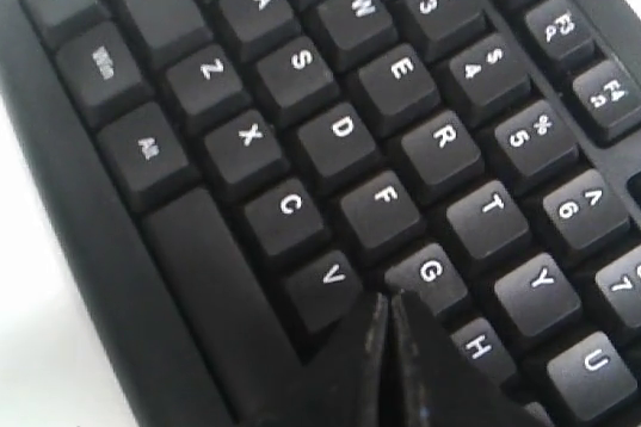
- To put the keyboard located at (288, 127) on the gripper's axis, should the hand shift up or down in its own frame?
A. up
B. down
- A.
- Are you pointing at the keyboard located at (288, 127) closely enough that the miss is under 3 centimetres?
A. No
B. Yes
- A.
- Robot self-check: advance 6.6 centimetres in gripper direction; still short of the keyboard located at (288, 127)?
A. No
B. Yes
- A.
